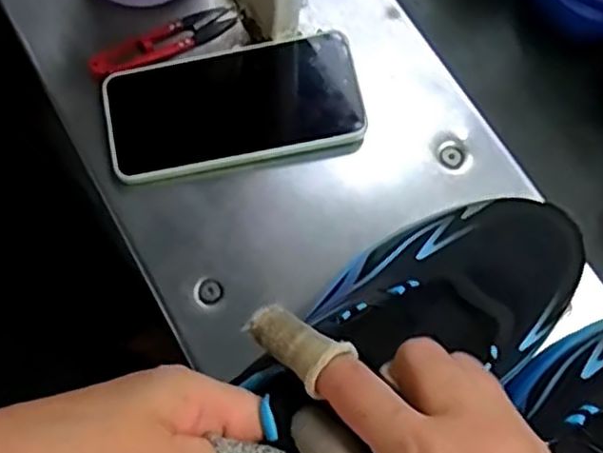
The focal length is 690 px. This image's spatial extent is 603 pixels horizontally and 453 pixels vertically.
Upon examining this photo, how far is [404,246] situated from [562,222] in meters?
0.085

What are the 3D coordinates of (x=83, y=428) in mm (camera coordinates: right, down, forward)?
(-72, 67, 218)

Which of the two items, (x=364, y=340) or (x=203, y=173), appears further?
(x=203, y=173)

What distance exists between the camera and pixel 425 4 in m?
0.521

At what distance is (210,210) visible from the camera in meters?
0.435

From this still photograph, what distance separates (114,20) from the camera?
1.567 ft

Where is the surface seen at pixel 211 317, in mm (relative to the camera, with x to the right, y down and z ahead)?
(-55, 55, 412)

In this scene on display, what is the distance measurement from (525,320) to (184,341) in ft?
0.628

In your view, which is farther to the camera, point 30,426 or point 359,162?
point 359,162

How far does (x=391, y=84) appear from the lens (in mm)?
464

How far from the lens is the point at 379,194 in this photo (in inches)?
17.32

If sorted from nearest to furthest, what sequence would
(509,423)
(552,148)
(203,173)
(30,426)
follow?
(30,426)
(509,423)
(203,173)
(552,148)

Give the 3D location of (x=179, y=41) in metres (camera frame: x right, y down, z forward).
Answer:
(-0.083, -0.125, 0.466)

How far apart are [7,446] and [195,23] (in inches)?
13.23

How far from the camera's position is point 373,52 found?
47.1cm

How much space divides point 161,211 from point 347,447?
231mm

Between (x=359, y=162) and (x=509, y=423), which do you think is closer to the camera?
(x=509, y=423)

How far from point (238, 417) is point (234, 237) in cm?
18.2

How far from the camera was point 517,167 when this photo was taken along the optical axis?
444 millimetres

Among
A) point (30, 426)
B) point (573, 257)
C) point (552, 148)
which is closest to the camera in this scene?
point (30, 426)

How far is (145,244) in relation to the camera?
41.8cm

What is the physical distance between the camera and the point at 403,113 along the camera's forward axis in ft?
1.506

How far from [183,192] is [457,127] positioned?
0.181 metres
